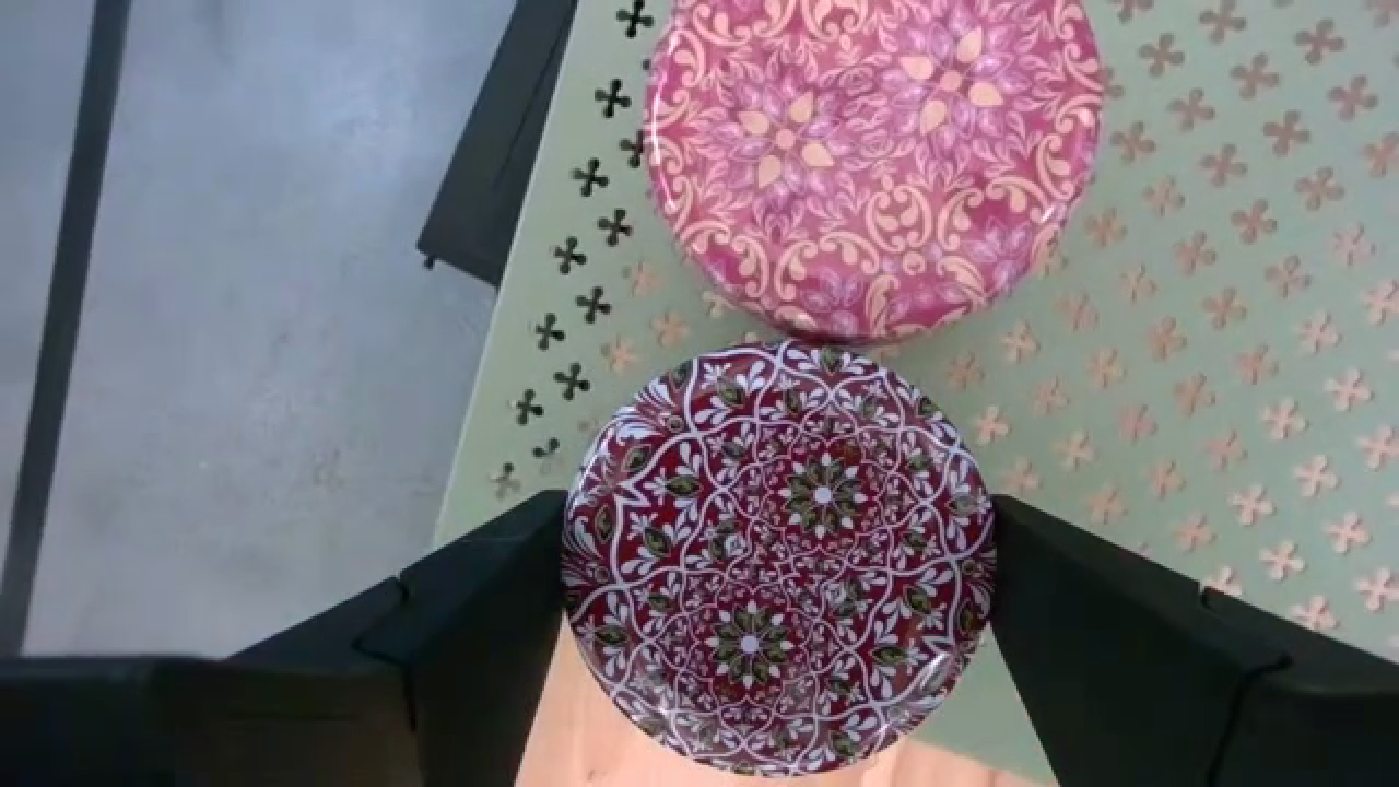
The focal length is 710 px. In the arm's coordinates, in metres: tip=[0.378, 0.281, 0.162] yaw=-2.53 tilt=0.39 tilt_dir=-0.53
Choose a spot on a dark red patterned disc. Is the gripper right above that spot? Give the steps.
Dark red patterned disc: pixel (779, 556)
Going straight down, the gripper lands at: (771, 524)
Gap right in the image: about 0.002 m
Gap up in the image: about 0.000 m
Image right, in the arm's axes = (cos(yaw), sin(yaw)) = (cos(-2.53), sin(-2.53)) = (-0.819, -0.574)
Image up, in the arm's axes = (-sin(yaw), cos(yaw)) = (0.574, -0.819)
Move = gap right * image right + gap up * image up = 0.002 * (-0.819, -0.574) + 0.000 * (0.574, -0.819) = (-0.002, -0.001) m
Goal = tip + move = (0.378, 0.281) + (-0.002, -0.001) = (0.376, 0.280) m
Distance to move = sqrt((-0.002)^2 + (-0.001)^2) = 0.002 m
Lined up (within 0.02 m)? 0.002 < 0.02, so yes
